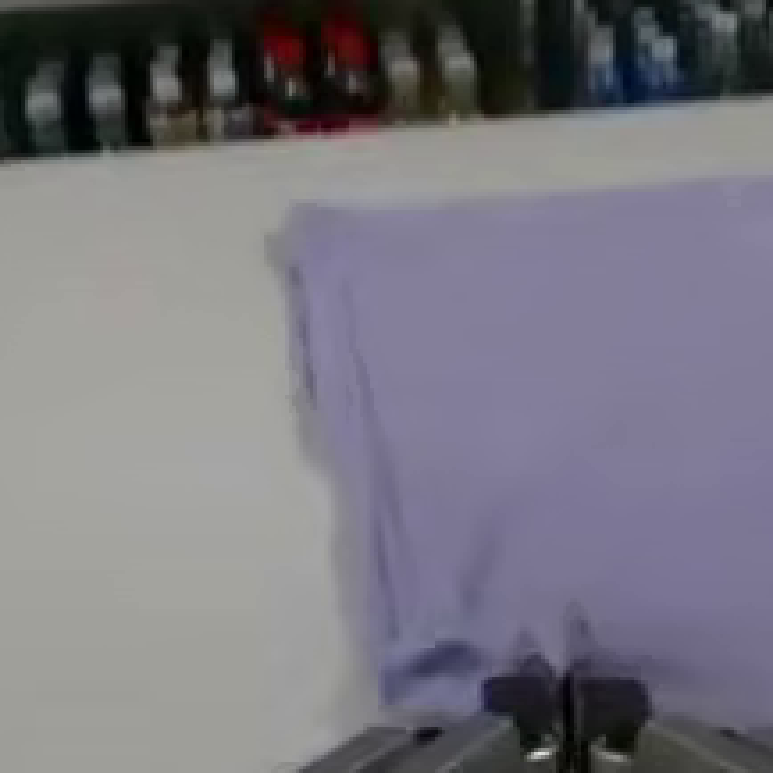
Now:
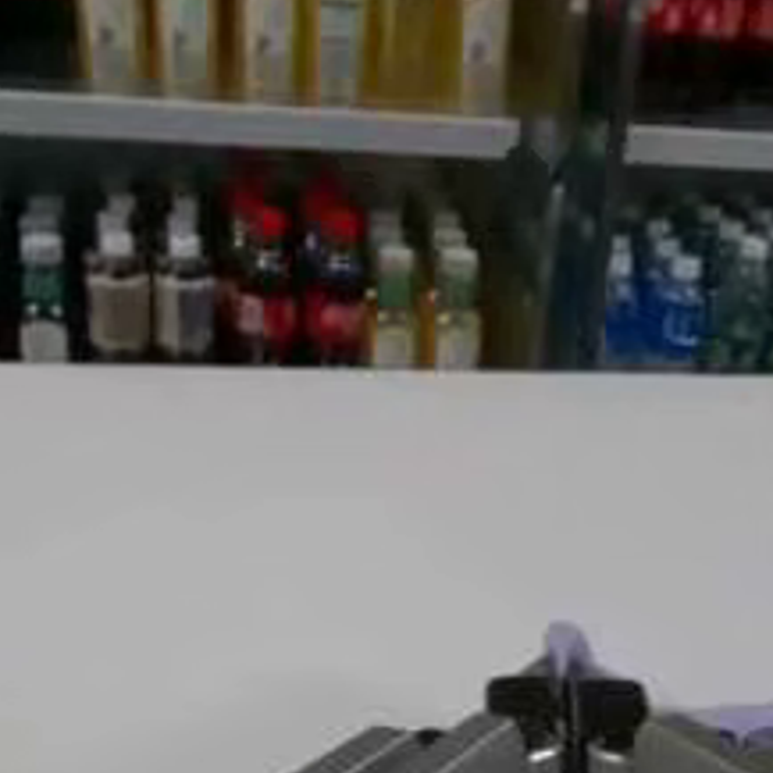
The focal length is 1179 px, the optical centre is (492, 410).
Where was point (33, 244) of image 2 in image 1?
[99, 97]
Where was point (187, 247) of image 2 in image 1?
[225, 83]
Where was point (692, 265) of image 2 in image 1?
[669, 46]
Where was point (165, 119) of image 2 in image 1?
out of view
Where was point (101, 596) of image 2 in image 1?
[132, 273]
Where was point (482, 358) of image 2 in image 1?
hidden
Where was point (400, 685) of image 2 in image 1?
[296, 298]
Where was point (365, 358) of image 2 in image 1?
hidden
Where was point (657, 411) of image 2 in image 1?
[498, 145]
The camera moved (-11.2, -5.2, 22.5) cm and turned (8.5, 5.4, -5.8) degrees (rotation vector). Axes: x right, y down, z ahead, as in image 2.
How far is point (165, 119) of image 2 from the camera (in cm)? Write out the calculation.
Same point in image 1: out of view, so can't triangulate
Depth ≈ 112.0 cm
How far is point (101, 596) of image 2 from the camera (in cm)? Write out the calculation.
Same point in image 1: (132, 273)
Lens distortion: small
Corrected for the turn = (132, 273) rotated by (-8.5, -5.4, 5.8) degrees = (18, 404)
Parallax in y = 404 − 596 = -192 px
Pixels from centre = 404 − 410 = -6 px
Depth = (focal length × move down − pixels from centre × move ahead) / parallax = (1179 × (-5.2) − (-6) × 22.5) / (-192) = (-6130.8 − (-135)) / (-192) = -5995.8 / (-192) = 31.2 cm
